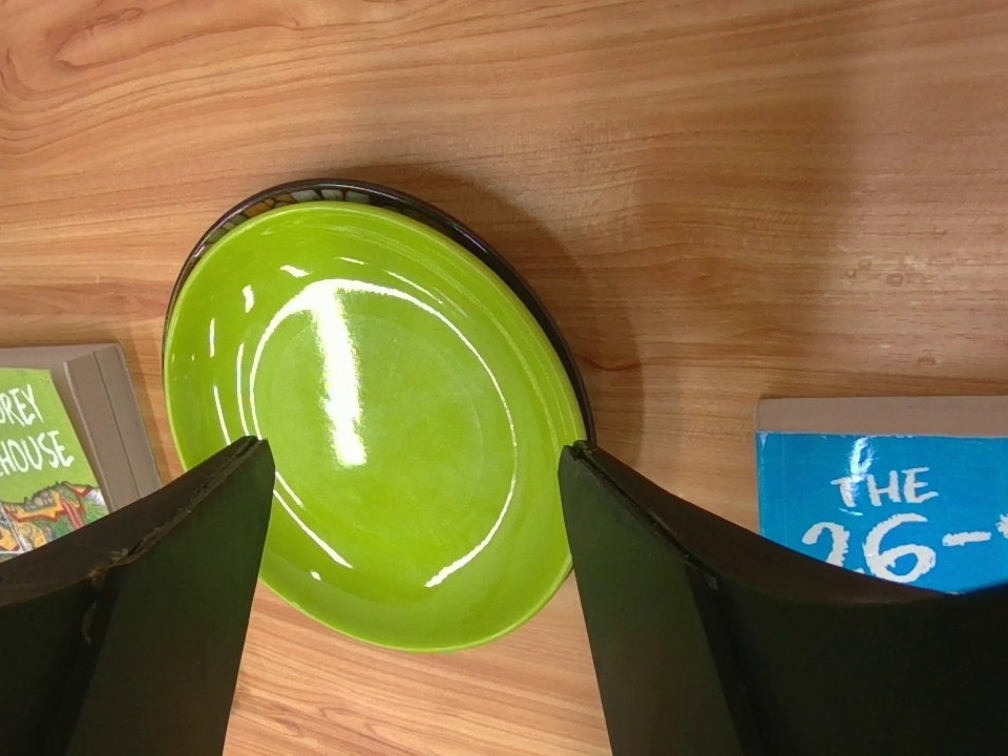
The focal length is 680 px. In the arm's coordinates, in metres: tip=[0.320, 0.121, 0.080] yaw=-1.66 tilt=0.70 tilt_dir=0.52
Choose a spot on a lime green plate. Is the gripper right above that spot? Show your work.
Lime green plate: pixel (381, 394)
Where the gripper would land: (492, 382)
Error right in the image ~ -0.039 m
Error up in the image ~ -0.011 m
Image right, in the arm's axes = (cos(yaw), sin(yaw)) = (cos(-1.66), sin(-1.66)) = (-0.089, -0.996)
Image up, in the arm's axes = (-sin(yaw), cos(yaw)) = (0.996, -0.089)
Move = error right * image right + error up * image up = -0.039 * (-0.089, -0.996) + (-0.011) * (0.996, -0.089) = (-0.007, 0.040) m
New position = tip + move = (0.320, 0.121) + (-0.007, 0.040) = (0.313, 0.161) m
Length of the move = sqrt((-0.007)**2 + 0.040**2) = 0.041 m
Lined up (within 0.02 m)? 0.041 >= 0.02, so no
